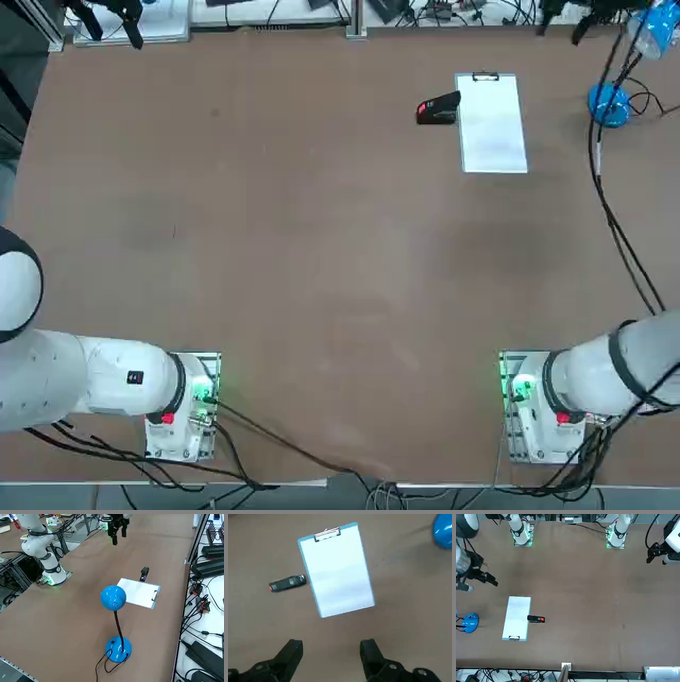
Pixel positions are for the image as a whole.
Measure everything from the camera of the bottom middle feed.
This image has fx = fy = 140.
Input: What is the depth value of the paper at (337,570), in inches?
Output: 19.7in
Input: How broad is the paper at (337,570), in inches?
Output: 8.7in
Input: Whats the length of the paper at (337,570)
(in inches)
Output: 12.3in
